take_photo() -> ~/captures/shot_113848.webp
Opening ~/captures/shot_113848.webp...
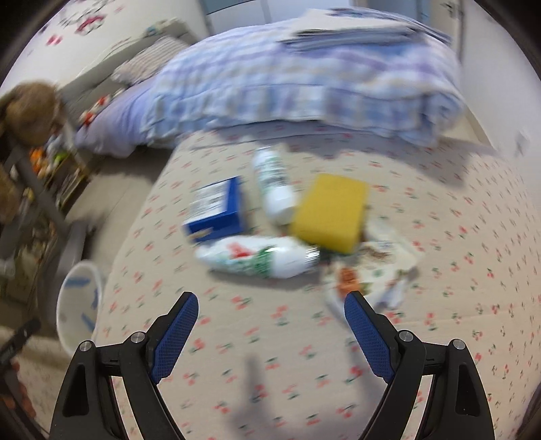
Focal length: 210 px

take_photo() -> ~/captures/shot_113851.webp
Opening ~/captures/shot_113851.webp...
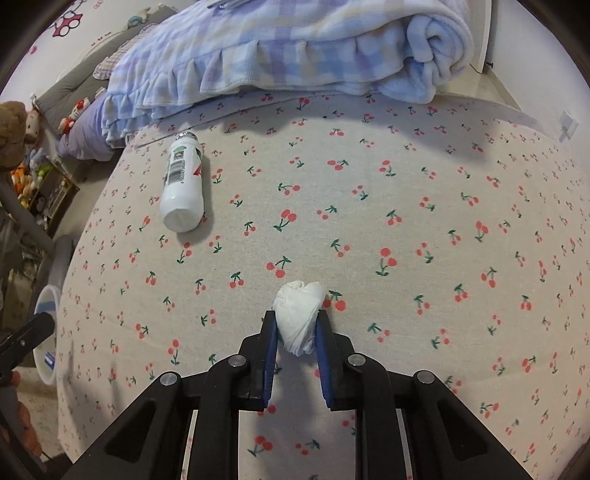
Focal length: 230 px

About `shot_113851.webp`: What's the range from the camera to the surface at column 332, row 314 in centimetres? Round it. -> 13 cm
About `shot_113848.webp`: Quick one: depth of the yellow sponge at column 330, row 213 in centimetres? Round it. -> 18 cm
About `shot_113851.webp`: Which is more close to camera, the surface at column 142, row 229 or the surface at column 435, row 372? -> The surface at column 435, row 372
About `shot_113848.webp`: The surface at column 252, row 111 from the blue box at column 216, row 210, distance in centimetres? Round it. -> 19 cm
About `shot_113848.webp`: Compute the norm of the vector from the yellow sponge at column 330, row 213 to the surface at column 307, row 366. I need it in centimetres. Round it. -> 14 cm
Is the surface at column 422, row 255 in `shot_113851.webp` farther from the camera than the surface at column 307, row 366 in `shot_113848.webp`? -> No
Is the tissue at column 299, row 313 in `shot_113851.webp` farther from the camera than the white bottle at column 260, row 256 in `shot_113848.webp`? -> No
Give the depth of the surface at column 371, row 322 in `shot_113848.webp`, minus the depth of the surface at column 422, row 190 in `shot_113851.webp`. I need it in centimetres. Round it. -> -7 cm
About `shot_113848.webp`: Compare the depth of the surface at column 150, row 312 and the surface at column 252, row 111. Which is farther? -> The surface at column 252, row 111
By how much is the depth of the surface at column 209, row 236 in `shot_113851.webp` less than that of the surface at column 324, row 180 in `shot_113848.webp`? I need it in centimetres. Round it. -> 4 cm
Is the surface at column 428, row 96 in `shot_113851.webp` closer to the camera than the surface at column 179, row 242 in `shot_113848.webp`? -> Yes
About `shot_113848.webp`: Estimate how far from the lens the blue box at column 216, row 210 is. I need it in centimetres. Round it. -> 19 cm
